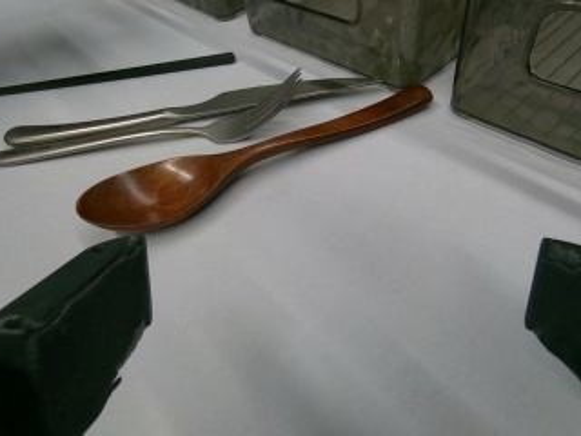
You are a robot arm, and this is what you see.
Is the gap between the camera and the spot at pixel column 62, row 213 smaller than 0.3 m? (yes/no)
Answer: Yes
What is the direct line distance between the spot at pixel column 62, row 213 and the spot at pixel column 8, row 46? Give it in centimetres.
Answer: The distance is about 25.8 cm.
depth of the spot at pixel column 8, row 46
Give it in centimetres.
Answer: It's about 35.8 cm away.
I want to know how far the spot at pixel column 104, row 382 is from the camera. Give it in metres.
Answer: About 0.069 m from the camera.
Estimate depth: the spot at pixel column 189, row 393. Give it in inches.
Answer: The camera is 5.2 in from the spot at pixel column 189, row 393.
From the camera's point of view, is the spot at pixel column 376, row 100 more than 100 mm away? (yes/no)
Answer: Yes
